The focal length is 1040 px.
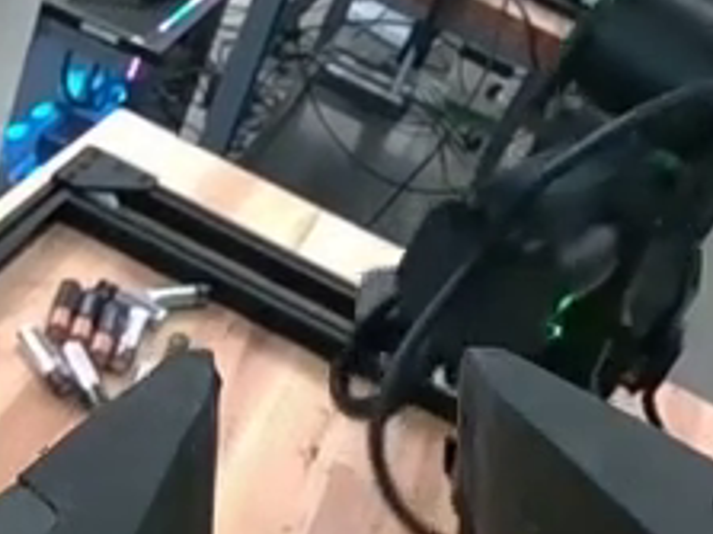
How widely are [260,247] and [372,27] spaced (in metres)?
2.446

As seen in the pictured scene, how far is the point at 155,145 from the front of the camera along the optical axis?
831 mm

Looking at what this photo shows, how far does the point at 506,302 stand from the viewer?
1.234 ft

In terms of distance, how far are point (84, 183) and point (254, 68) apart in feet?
3.534

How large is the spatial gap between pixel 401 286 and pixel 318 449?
268mm

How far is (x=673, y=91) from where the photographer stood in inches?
15.23

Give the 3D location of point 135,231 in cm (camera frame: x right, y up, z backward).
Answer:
(-15.5, 2.5, -71.1)

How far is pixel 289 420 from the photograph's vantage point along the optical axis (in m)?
0.650

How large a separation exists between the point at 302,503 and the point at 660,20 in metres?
0.336

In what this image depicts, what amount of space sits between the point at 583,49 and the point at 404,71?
252.4 cm

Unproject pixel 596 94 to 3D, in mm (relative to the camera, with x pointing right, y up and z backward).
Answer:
(91, 67, -405)

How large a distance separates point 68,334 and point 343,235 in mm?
284

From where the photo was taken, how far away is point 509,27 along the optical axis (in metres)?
1.610

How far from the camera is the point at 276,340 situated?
2.317ft

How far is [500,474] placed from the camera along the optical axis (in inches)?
3.79

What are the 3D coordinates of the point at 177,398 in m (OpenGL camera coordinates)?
(-0.016, -0.011, -0.091)

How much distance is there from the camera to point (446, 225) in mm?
378

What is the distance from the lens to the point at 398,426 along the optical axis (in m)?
0.687
